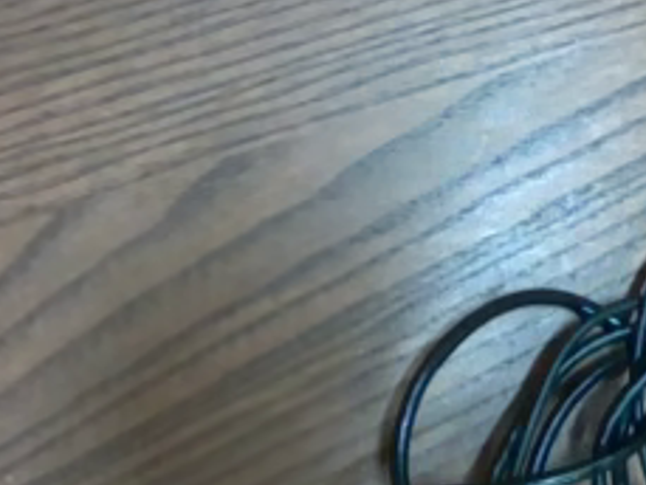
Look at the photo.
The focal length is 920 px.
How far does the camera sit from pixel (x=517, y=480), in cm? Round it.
25cm

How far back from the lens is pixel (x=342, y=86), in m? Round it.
0.28m

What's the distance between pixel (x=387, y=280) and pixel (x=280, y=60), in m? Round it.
0.07m

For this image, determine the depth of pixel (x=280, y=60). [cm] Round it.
28cm

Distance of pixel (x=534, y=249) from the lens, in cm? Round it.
27cm

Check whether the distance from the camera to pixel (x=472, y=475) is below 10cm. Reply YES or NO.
NO

